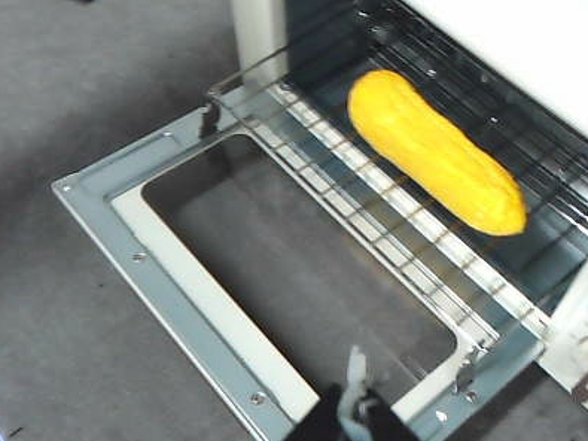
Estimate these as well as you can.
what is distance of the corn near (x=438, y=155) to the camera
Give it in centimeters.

37.5 cm.

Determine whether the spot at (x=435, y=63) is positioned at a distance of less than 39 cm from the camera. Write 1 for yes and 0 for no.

0

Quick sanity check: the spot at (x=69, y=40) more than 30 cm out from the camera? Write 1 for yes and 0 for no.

1

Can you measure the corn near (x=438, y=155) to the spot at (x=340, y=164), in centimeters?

11.4 cm.

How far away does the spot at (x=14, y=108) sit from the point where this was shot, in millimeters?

552 mm.

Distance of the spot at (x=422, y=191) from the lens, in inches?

17.2 in.

